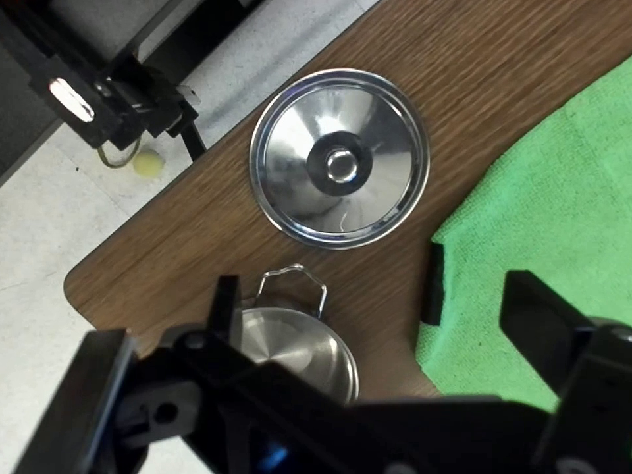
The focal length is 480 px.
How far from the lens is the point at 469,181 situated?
28.4cm

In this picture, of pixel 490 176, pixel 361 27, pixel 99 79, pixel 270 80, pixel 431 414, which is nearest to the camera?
pixel 431 414

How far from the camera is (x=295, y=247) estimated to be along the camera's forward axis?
0.29 m

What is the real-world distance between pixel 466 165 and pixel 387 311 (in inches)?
3.91

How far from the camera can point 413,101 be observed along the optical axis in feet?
0.88

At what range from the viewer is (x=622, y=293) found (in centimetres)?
30.6

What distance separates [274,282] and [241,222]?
43 millimetres

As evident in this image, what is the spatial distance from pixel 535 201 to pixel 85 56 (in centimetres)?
25.0

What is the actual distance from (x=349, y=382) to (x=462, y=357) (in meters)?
0.08

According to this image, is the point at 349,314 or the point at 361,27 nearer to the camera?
the point at 361,27

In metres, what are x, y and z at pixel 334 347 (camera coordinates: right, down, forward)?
(0.011, 0.065, 0.281)

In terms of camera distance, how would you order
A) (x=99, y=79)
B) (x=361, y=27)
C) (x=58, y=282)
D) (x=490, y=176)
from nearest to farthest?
(x=99, y=79) → (x=361, y=27) → (x=490, y=176) → (x=58, y=282)

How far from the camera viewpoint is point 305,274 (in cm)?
29.4

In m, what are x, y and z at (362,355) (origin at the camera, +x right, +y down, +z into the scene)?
(0.030, 0.077, 0.312)

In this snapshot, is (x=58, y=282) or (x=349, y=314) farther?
(x=58, y=282)

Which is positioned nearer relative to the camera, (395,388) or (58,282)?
(395,388)

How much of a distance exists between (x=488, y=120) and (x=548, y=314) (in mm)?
167

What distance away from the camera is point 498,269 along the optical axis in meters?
0.30

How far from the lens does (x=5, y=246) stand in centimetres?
101.9

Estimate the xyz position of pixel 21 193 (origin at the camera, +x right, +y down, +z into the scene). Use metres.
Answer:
(-0.617, -0.090, 0.986)

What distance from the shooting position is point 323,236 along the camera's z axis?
11.21 inches

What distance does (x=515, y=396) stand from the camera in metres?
0.33

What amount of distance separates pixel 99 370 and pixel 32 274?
1.11 metres
